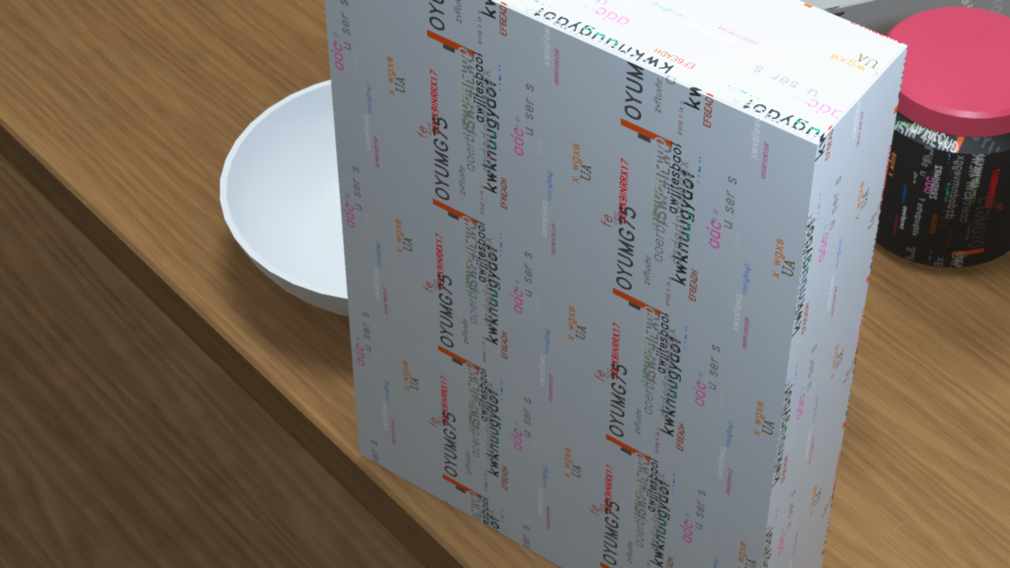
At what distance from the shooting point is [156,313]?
2258 mm

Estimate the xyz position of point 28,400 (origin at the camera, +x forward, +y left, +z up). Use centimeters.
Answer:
(217.5, 47.1, -11.5)

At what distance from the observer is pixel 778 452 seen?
781 mm

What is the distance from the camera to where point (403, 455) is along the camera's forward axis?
0.934 metres

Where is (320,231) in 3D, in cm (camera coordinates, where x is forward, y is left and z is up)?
(104.7, 8.8, 2.5)

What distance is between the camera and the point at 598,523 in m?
0.875

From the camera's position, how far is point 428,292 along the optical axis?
0.849 metres

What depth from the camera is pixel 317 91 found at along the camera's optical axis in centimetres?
105.4

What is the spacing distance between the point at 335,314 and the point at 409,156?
224 mm

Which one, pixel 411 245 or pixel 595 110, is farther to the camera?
pixel 411 245

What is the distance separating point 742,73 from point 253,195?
15.19 inches

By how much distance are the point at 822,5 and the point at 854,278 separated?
1.233 feet

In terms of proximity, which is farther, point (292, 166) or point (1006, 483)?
point (292, 166)

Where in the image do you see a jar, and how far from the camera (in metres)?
[950, 141], 0.977 metres

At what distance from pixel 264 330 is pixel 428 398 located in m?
0.140

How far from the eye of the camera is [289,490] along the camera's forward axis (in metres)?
2.095

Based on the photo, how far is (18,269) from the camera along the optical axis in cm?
230.3

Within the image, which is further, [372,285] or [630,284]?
[372,285]
